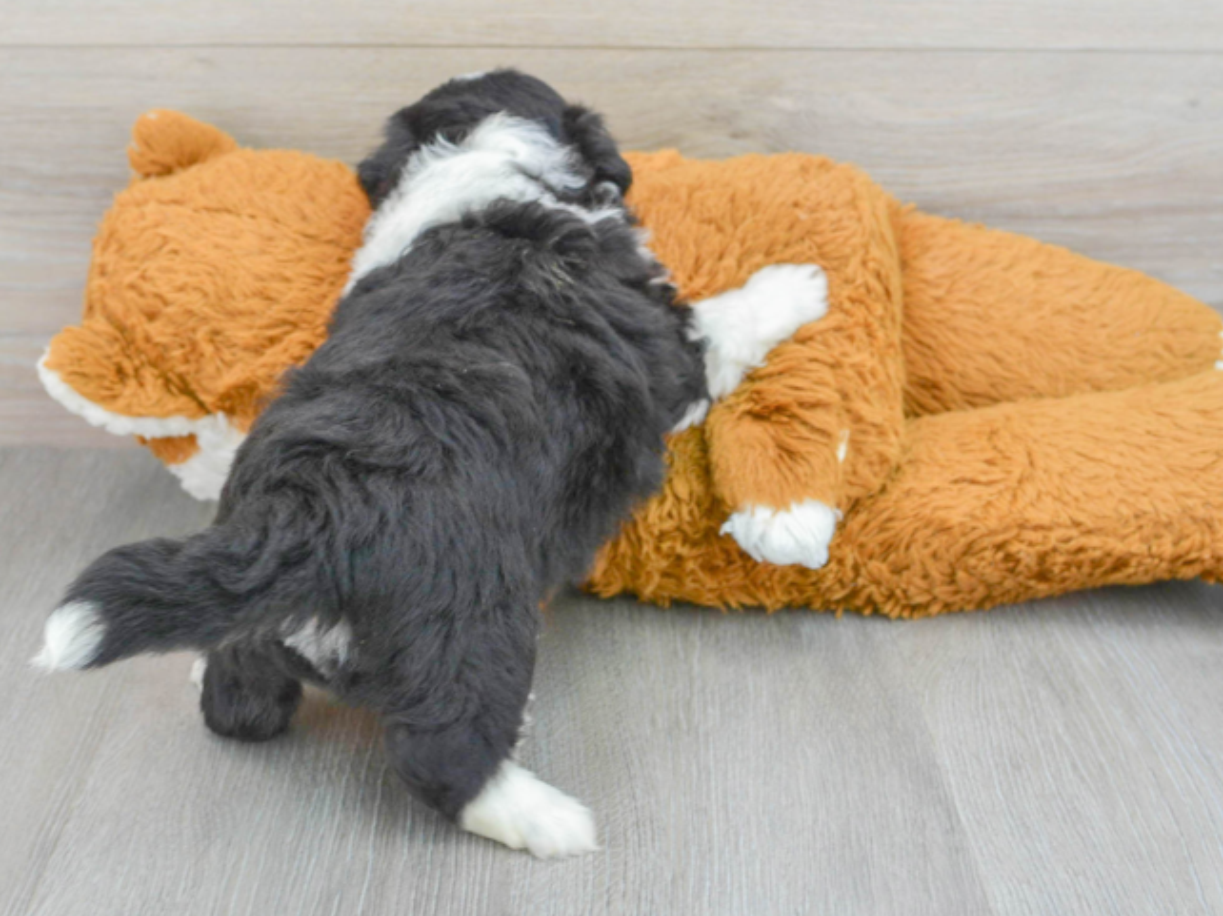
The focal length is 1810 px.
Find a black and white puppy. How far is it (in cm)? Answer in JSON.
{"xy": [442, 454], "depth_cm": 64.9}
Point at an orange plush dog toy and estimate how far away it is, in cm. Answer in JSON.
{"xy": [839, 418], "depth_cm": 77.0}
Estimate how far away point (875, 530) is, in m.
0.79
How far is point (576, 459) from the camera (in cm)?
69.4
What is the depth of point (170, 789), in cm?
70.7
